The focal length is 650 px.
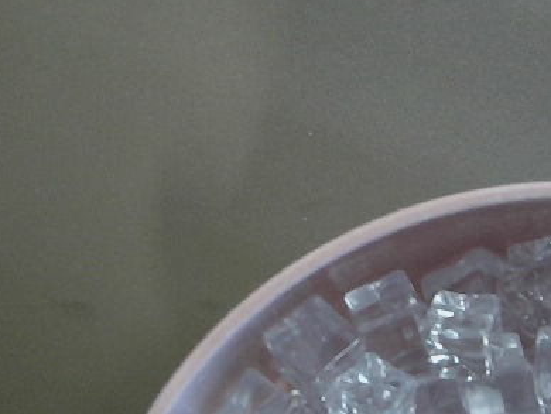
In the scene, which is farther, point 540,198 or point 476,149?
point 476,149

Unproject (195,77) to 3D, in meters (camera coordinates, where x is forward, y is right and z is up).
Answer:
(0.235, -0.028, 0.046)

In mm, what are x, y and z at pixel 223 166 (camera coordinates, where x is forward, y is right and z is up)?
(235, -18, 14)

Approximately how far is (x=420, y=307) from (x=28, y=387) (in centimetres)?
14.8

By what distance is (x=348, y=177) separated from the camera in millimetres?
231

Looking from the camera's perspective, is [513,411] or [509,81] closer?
[513,411]

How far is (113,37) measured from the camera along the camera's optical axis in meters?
0.237

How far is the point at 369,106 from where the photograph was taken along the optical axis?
0.756ft

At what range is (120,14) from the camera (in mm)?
237

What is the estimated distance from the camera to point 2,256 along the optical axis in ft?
0.793

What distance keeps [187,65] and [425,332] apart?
4.92 inches

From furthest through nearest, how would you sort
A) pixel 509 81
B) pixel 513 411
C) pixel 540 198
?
pixel 509 81
pixel 513 411
pixel 540 198

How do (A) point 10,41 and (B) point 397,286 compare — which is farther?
(A) point 10,41

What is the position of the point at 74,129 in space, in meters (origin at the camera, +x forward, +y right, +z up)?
(0.239, -0.071, 0.027)

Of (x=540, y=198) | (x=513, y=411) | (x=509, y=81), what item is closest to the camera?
(x=540, y=198)

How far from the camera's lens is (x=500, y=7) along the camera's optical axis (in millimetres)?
226

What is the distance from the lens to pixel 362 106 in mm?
231

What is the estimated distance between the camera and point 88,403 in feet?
0.789

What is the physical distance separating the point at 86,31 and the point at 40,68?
0.82 inches

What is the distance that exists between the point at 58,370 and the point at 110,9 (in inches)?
5.12

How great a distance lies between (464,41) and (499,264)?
0.283 ft

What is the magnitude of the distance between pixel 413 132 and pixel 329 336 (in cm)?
8.6

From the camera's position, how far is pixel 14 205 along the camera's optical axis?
9.48 inches
